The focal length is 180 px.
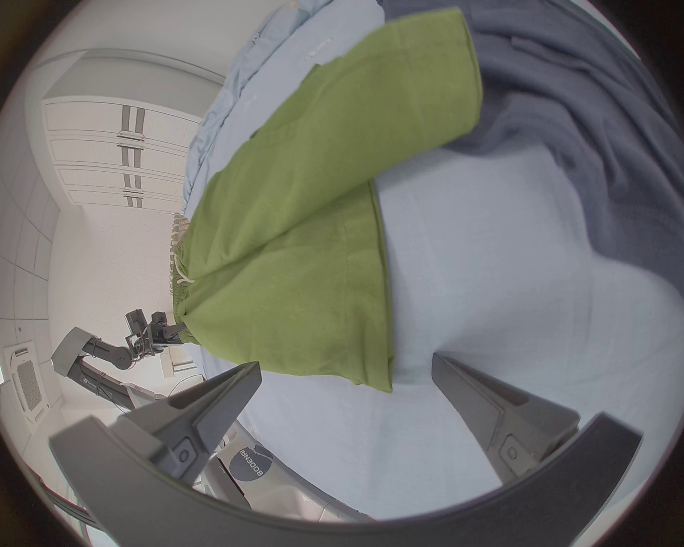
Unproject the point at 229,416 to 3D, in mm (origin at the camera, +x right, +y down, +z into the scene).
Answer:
(-46, 59, 57)

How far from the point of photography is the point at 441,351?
0.077m

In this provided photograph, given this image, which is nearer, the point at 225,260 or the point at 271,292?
the point at 271,292

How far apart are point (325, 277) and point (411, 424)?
102 mm

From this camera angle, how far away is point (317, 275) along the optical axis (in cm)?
11.8

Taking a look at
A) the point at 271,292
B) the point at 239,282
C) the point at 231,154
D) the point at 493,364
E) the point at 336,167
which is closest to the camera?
the point at 493,364

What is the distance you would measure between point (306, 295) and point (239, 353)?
0.123 meters

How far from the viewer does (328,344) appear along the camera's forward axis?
10.8cm

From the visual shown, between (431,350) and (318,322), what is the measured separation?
0.069 meters

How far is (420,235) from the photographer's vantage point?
8.6 centimetres

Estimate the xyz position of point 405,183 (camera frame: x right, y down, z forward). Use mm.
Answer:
(35, -49, 91)

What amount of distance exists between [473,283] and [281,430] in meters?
0.238

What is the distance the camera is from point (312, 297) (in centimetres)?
11.9

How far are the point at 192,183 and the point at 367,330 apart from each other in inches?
48.49

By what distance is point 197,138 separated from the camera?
0.602 meters

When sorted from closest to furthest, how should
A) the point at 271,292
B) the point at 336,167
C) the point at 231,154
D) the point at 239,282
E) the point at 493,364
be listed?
the point at 493,364 < the point at 336,167 < the point at 271,292 < the point at 239,282 < the point at 231,154

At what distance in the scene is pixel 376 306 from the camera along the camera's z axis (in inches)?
3.74

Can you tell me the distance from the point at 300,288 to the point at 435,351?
0.091 metres

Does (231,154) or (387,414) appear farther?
(231,154)

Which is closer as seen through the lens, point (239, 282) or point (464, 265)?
point (464, 265)

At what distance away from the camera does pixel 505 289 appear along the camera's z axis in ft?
0.201

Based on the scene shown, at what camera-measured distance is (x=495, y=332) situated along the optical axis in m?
0.063

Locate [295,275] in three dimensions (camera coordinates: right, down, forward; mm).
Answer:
(-32, 1, 128)
